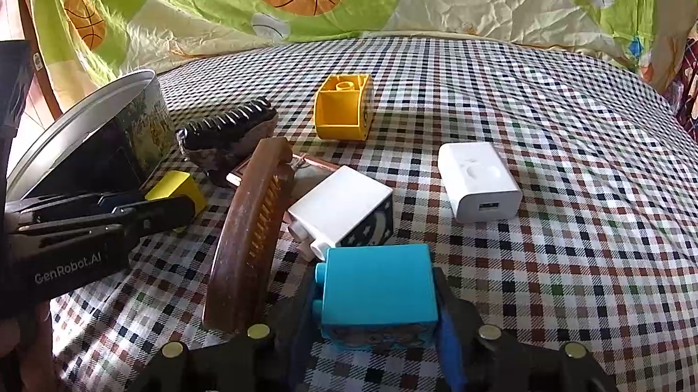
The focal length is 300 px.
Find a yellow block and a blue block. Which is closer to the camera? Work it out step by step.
Yellow block: pixel (345, 97), depth ≈ 19.1 cm
Blue block: pixel (377, 291), depth ≈ 9.7 cm
Depths: 9.7 < 19.1
Closer: blue block
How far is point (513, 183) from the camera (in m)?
0.147
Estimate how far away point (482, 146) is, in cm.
17.2
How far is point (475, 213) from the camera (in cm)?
15.1
